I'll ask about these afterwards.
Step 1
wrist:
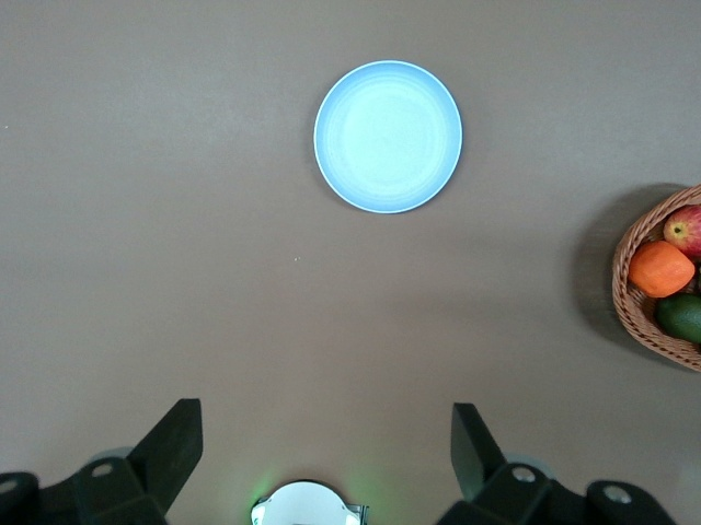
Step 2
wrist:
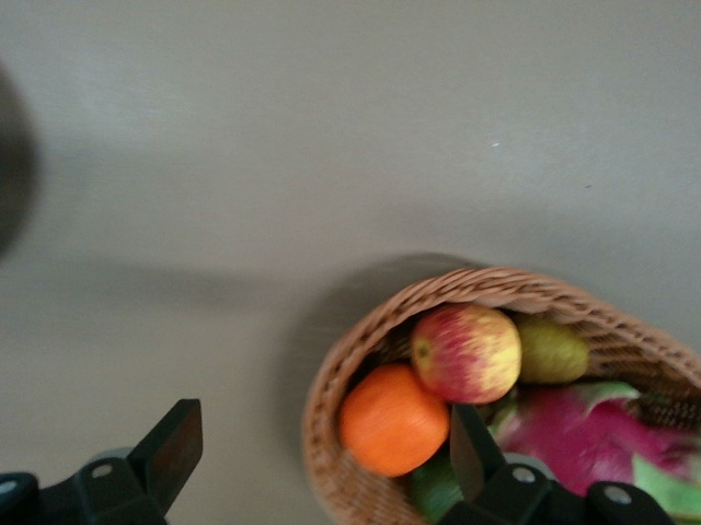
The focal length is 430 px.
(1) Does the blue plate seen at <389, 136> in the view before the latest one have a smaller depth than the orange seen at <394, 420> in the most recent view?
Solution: Nope
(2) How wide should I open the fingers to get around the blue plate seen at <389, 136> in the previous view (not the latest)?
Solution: 202 millimeters
